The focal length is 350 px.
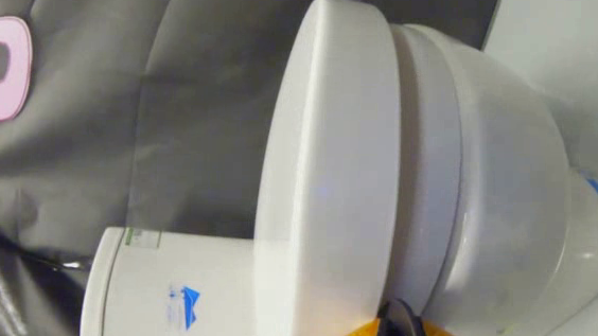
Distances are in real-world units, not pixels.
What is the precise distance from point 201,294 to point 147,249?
0.132 m

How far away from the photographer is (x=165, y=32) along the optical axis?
1.925ft

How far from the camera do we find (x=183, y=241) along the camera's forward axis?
0.555 m

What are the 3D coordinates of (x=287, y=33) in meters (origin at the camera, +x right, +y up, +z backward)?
(-0.037, 0.291, -0.621)

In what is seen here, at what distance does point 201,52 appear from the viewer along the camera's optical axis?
61.8 centimetres

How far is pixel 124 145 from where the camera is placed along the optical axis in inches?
26.88

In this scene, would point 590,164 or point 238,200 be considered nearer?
point 590,164

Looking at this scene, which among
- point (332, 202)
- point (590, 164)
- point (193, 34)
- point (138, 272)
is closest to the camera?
point (332, 202)

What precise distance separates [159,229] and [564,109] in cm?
87.1

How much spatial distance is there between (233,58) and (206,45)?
6.5 cm

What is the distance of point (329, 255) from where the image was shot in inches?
5.08

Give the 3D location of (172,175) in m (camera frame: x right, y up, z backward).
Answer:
(-0.280, -0.013, -0.727)

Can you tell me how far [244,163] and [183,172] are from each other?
136 mm

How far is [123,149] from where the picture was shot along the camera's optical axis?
0.686 m

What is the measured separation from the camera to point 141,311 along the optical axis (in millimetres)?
427

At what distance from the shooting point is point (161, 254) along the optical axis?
52.3cm

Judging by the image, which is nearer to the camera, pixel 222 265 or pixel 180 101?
pixel 222 265

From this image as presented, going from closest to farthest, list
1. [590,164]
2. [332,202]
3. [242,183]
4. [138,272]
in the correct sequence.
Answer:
1. [332,202]
2. [590,164]
3. [138,272]
4. [242,183]

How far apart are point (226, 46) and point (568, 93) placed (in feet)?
1.991

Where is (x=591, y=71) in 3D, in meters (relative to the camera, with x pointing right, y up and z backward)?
(0.428, 0.189, -0.375)

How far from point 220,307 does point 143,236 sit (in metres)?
0.200

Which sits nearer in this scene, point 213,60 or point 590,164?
point 590,164

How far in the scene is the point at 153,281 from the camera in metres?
0.476
